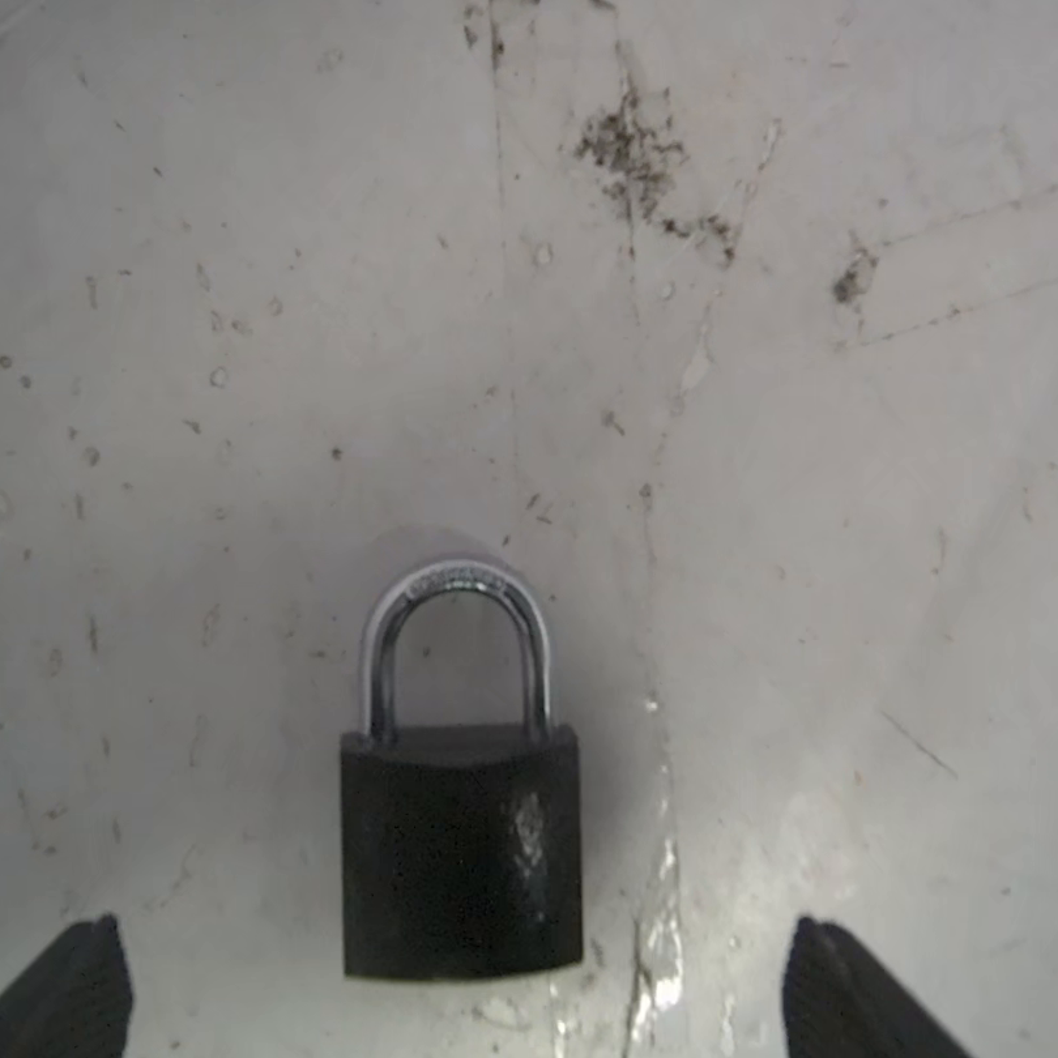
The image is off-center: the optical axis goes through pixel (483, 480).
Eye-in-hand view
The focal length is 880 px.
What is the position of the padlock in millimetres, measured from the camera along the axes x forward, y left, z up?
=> [113, 0, -46]
